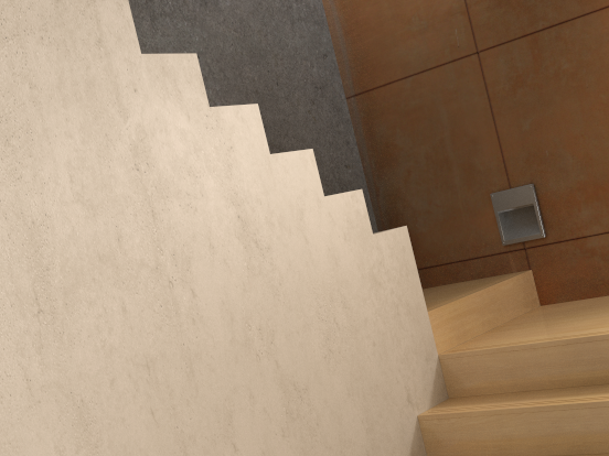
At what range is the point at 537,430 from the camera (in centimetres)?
349

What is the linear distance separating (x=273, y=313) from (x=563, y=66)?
6.86 ft

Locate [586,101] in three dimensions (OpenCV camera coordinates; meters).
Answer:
(1.26, -0.57, 4.51)

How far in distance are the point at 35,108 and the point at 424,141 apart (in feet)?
8.98

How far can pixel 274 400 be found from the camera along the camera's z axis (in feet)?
10.4

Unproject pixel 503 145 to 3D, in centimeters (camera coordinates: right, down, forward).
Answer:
(95, -39, 477)

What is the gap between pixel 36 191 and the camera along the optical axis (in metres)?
2.59

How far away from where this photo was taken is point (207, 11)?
14.8 feet

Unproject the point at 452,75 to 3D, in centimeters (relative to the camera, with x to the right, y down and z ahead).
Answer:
(72, -75, 488)

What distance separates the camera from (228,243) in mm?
3138

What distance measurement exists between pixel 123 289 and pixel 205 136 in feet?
2.13

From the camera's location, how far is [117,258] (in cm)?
276

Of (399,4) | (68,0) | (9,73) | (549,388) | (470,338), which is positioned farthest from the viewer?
(399,4)

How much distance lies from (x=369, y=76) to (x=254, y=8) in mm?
740

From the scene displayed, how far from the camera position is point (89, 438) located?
2563mm

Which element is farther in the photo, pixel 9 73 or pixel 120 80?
pixel 120 80

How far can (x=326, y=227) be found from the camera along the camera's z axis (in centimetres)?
356

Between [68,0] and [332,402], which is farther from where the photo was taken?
[332,402]

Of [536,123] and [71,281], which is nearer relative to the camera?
[71,281]

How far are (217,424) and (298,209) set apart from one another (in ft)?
2.86

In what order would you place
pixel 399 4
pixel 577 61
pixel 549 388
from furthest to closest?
pixel 399 4, pixel 577 61, pixel 549 388

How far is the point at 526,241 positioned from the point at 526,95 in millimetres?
695

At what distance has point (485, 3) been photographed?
473 centimetres
